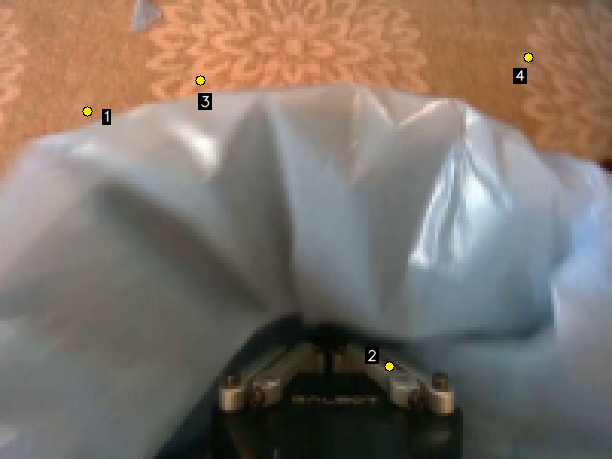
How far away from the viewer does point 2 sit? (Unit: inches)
4.8 inches
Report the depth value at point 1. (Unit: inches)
16.9 inches
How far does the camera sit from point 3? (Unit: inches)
18.4 inches
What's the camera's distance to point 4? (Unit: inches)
21.5 inches
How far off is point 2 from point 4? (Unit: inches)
24.2 inches
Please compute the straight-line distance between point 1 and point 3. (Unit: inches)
6.1 inches
